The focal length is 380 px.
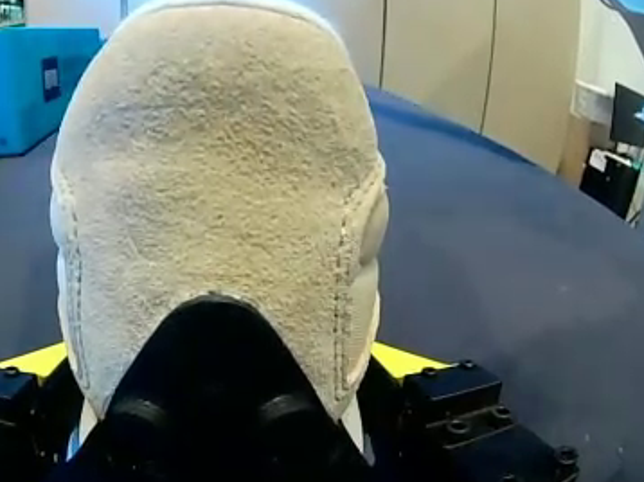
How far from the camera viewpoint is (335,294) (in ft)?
0.246

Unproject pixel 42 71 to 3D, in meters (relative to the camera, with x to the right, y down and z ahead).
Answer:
(-0.316, -0.197, 0.320)

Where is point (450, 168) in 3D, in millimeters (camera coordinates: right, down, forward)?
(143, -74, 395)

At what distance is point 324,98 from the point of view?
0.068 meters

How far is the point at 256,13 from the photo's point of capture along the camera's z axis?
0.197 ft

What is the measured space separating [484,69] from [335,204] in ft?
8.575

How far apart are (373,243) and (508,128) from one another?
278.1 centimetres

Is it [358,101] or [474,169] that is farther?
[474,169]

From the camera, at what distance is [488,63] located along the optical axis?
216.0 centimetres

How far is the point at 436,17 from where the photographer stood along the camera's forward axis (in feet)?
6.501

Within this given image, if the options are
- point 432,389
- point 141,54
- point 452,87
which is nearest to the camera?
point 141,54

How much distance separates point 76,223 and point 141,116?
24mm

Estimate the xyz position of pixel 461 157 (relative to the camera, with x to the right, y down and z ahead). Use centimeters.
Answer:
(17.5, -9.5, 43.8)

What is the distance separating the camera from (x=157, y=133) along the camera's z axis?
6.0 cm

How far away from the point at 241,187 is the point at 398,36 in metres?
2.337

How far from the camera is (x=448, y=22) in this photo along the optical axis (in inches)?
78.91

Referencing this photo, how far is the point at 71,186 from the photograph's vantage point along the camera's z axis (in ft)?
0.198

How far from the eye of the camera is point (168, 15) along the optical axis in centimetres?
5.6

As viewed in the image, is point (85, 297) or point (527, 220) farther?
point (527, 220)

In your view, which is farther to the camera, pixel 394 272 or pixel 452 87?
pixel 452 87

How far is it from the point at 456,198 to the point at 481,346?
180 mm

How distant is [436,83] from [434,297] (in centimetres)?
233.3

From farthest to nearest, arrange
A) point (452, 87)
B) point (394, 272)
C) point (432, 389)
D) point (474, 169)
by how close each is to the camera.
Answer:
point (452, 87), point (474, 169), point (394, 272), point (432, 389)
